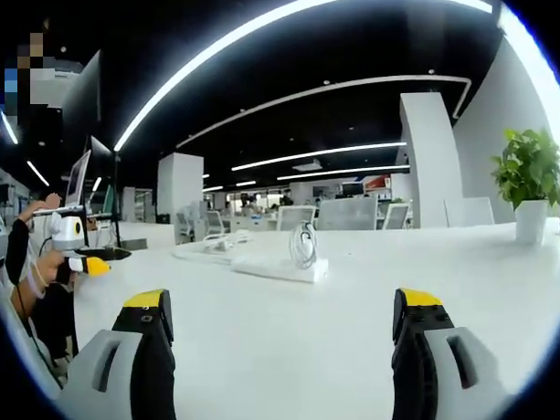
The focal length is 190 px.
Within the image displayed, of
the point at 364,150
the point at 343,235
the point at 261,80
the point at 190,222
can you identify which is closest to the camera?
the point at 343,235

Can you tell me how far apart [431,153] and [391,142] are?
211.5 cm

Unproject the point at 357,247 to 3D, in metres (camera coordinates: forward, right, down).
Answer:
(0.593, 0.255, 0.125)

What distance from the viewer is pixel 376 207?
1092 millimetres

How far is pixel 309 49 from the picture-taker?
1.669 meters

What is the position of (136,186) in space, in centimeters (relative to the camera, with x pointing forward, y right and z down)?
(476.9, -445.7, -71.5)

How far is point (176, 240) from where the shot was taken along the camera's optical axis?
4.139 meters

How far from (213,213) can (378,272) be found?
12.052 feet

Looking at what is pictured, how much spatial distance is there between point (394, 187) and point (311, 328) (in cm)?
501.9

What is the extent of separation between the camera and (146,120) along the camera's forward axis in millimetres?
2827

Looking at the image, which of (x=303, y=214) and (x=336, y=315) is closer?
(x=336, y=315)

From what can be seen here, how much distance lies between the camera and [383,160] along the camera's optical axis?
14.192 ft

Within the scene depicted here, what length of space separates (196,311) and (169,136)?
457.4cm

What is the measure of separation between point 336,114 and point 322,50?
63.18 inches

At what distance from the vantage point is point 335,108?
2.966 m

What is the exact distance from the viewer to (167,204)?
14.362 ft

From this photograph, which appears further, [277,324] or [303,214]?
[303,214]

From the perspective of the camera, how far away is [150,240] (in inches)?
70.72

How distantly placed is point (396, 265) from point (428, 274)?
3.78 inches

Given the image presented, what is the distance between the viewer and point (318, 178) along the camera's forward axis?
5.005m

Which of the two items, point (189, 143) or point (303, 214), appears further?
point (189, 143)

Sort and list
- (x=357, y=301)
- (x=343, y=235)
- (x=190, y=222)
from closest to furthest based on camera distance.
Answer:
(x=357, y=301), (x=343, y=235), (x=190, y=222)

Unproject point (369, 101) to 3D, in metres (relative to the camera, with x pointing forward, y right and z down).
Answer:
(2.606, 1.486, -1.808)
